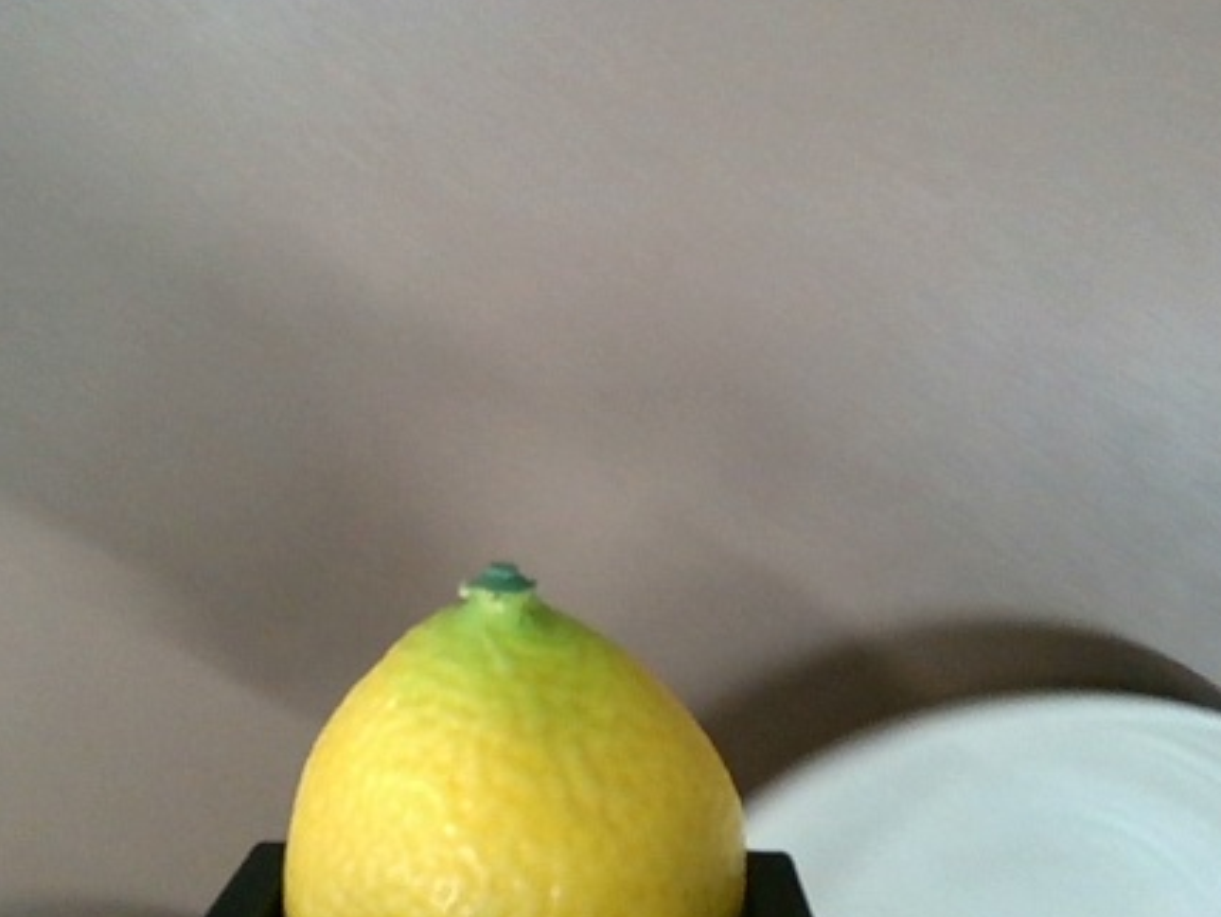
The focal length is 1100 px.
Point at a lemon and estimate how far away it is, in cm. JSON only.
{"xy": [512, 872], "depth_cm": 11.9}
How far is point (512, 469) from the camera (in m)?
0.236
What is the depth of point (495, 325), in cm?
22.6
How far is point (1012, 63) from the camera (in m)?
0.210
